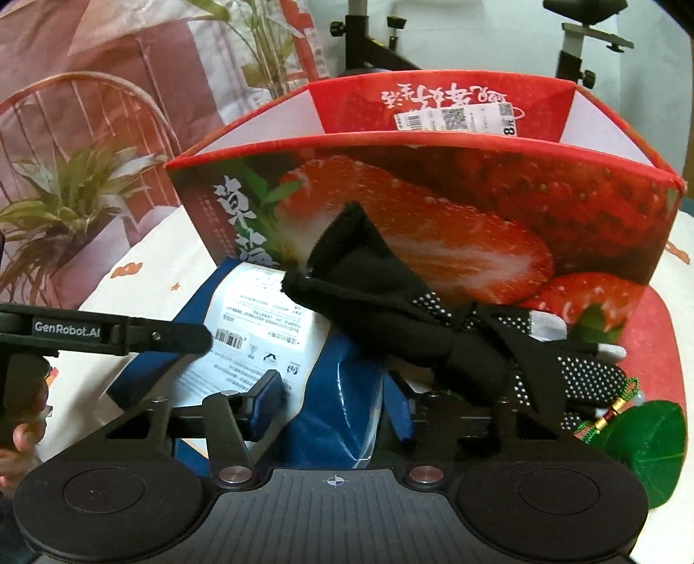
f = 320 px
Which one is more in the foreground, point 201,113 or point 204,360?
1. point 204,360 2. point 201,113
1.
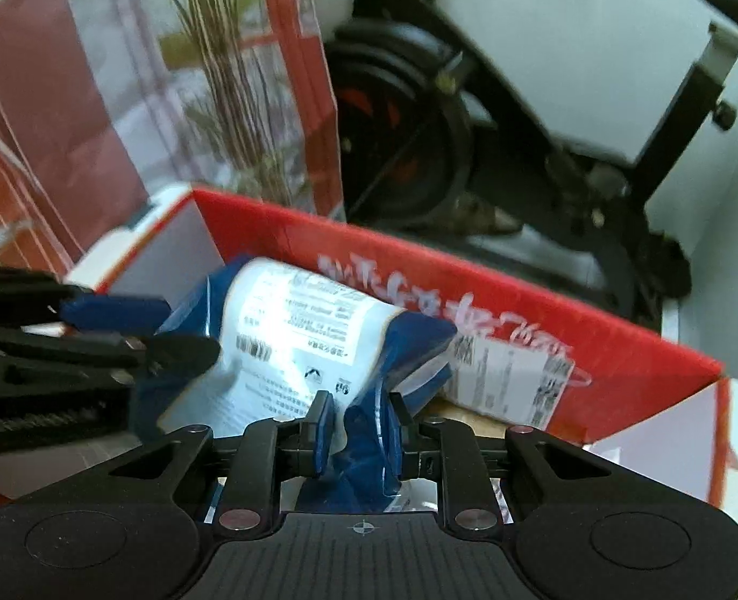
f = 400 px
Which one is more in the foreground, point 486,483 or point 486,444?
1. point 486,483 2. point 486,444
1.
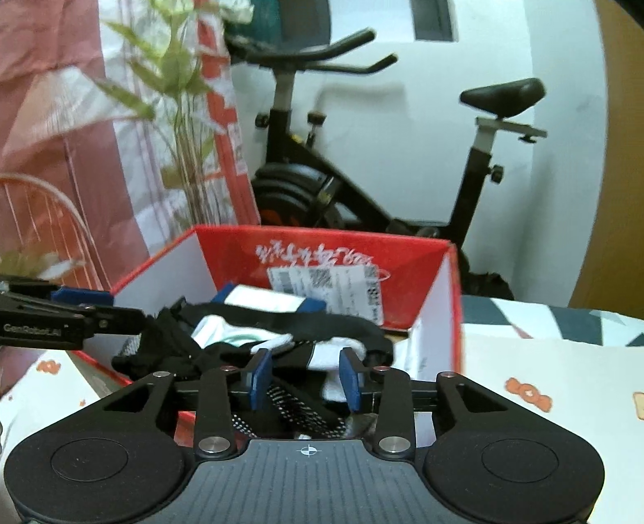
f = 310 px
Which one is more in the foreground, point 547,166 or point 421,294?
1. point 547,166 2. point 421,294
2.
